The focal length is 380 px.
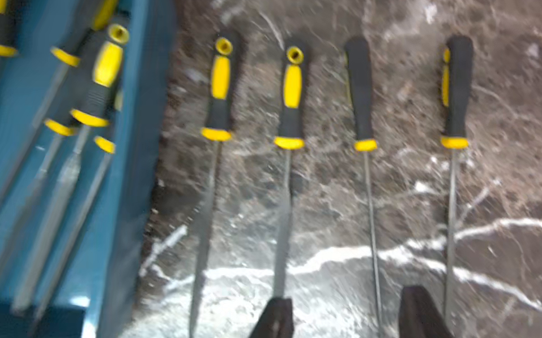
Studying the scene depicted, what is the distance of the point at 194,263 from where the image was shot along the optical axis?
25.2 centimetres

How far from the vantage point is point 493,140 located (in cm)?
21.6

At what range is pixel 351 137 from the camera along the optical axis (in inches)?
9.01

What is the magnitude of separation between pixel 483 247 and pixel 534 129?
0.076 m

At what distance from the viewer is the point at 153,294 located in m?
0.258

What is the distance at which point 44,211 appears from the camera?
0.847ft

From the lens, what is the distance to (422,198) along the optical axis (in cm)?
22.7

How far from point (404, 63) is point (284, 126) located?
0.082 m

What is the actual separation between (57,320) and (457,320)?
23.7cm

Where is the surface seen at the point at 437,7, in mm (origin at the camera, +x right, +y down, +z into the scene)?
(103, -93, 211)

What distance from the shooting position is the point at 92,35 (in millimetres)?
224

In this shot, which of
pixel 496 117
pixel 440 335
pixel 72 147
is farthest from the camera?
pixel 72 147

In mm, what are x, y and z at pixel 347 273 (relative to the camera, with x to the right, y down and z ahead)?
(48, 58, 239)

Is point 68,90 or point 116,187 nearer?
point 116,187

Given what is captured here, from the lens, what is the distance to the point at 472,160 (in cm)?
21.9

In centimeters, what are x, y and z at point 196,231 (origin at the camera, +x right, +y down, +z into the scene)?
(-4.2, 3.3, 25.0)

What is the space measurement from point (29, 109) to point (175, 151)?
89 mm

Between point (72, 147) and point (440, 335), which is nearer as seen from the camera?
point (440, 335)

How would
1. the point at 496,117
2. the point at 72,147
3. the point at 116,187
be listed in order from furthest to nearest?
the point at 72,147 > the point at 496,117 > the point at 116,187

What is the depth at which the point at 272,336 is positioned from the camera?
0.291 ft

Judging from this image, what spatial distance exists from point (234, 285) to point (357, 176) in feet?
0.315

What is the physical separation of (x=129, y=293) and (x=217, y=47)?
136 mm

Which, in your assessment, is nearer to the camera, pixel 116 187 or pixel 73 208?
pixel 116 187
